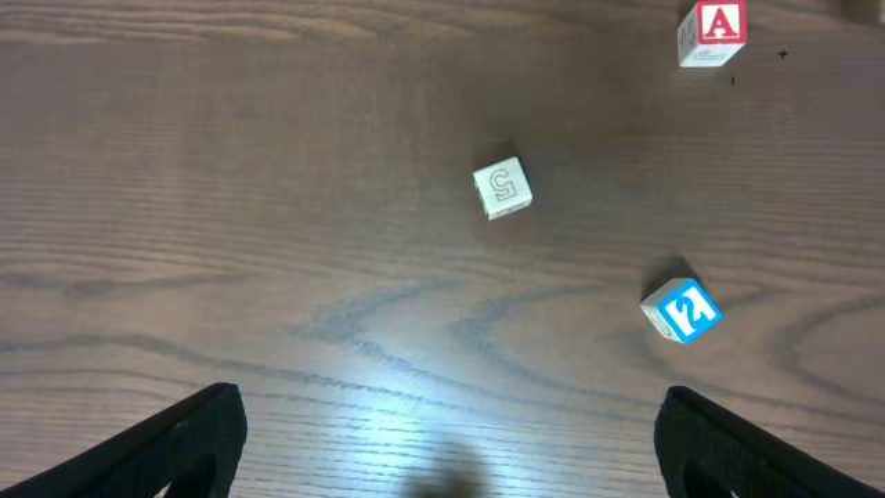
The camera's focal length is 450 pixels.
**Question:** Which arrow key, right or left, moves a cursor on this image from the block near <711, 39> toward the cube near <499, 180>? Return JSON.
**Answer:** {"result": "left"}

**Question:** Dragging the mouse pointer from the block near <711, 39> to the cube near <499, 180> in this image, which way would it move, left or right? Return JSON.
**Answer:** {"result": "left"}

